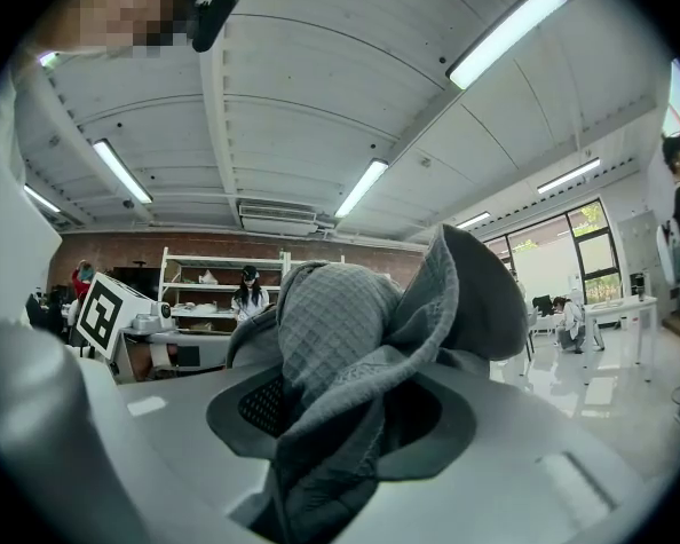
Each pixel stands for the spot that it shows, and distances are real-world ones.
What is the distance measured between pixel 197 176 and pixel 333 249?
2851 millimetres

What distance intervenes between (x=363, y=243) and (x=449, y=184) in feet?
6.987

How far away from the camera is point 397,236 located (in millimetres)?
4485

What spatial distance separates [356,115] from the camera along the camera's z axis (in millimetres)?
1362

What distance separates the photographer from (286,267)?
2713 mm

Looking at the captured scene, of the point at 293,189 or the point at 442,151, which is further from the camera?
the point at 293,189

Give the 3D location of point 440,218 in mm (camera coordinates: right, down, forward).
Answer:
(2109, -1134, 3267)

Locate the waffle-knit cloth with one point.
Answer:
[335,314]

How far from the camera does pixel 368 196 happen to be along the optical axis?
279.2 centimetres

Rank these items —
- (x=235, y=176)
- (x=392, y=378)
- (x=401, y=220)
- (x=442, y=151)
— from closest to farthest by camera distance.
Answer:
(x=392, y=378) → (x=442, y=151) → (x=235, y=176) → (x=401, y=220)

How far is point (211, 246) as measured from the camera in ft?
9.590

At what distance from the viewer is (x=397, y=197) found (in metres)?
2.824

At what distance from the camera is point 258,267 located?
2.972 meters

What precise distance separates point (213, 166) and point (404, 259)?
179.82 inches

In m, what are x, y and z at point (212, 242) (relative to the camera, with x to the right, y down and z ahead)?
(-2.492, -0.573, 2.944)

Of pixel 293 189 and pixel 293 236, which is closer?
pixel 293 189

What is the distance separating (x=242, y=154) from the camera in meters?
1.711

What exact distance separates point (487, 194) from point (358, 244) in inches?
109.52
